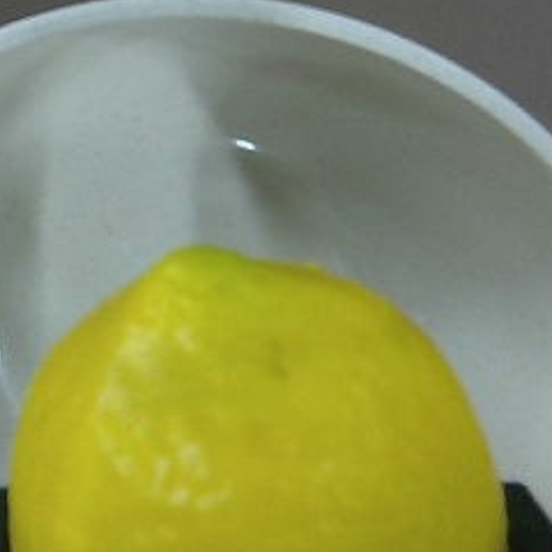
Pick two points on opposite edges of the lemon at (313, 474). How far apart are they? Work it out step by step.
True size ~ 6.2 cm
Endpoints: (12, 474), (495, 474)
Apparent size = 495 - 12 = 483 px
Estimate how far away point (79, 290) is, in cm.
22.6
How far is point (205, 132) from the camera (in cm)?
22.2
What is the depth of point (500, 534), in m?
0.137
